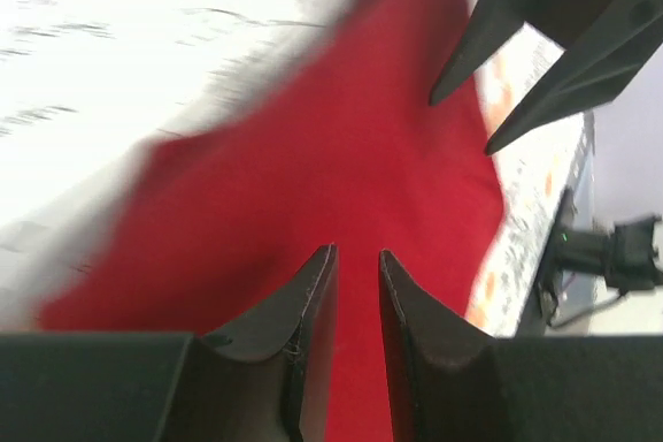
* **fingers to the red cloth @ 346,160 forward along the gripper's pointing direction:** 5.7cm.
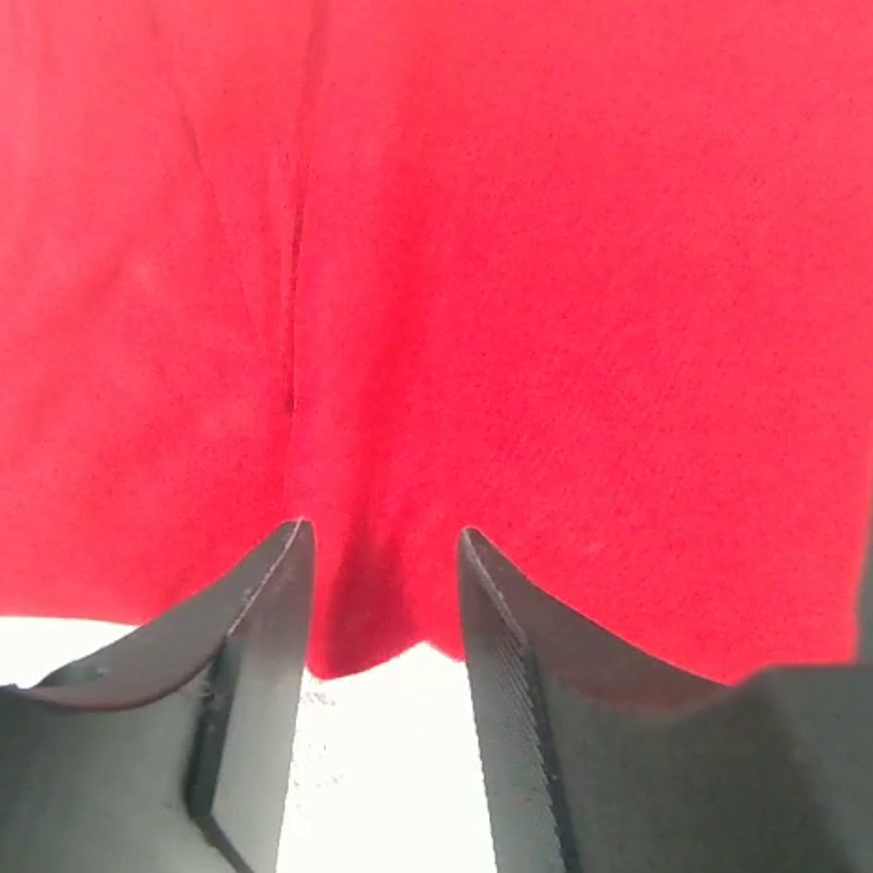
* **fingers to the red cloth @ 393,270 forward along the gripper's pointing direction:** 8.6cm.
